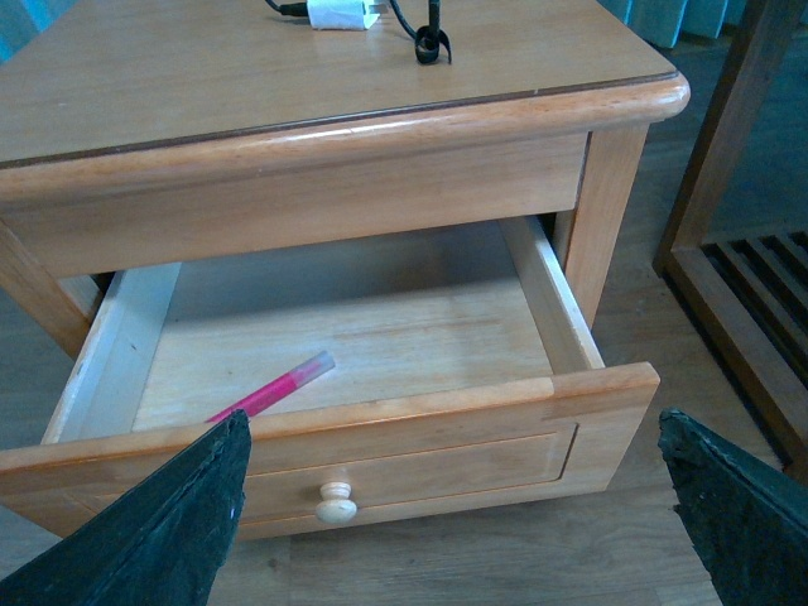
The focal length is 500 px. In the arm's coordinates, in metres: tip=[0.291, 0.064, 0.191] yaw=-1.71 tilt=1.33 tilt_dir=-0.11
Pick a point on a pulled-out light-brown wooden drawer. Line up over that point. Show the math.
Pulled-out light-brown wooden drawer: at (505, 445)
Going straight down, the gripper lands at: (455, 515)
Error right in the picture ~ 0.027 m
Error up in the picture ~ 0.100 m
Picture right, in the arm's axes = (cos(yaw), sin(yaw)) = (cos(-1.71), sin(-1.71)) = (-0.139, -0.990)
Picture up, in the arm's axes = (-sin(yaw), cos(yaw)) = (0.990, -0.139)
Move = error right * picture right + error up * picture up = 0.027 * (-0.139, -0.990) + 0.100 * (0.990, -0.139) = (0.095, -0.041) m
Target = tip + move = (0.291, 0.064) + (0.095, -0.041) = (0.386, 0.023) m
Distance to move = sqrt(0.095**2 + (-0.041)**2) = 0.103 m
Lined up already (within 0.02 m)? 0.103 >= 0.02, so no
